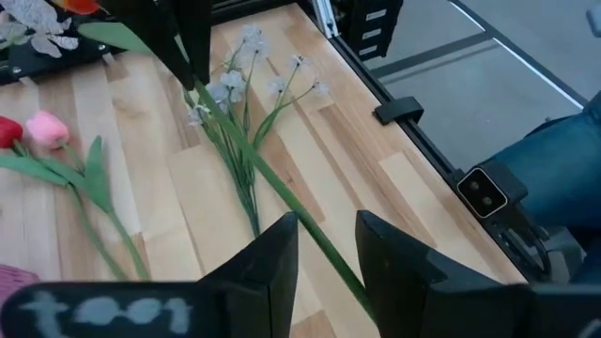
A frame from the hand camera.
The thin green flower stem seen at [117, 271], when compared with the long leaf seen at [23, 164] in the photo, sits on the right.
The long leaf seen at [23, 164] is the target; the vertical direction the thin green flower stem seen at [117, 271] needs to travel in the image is up.
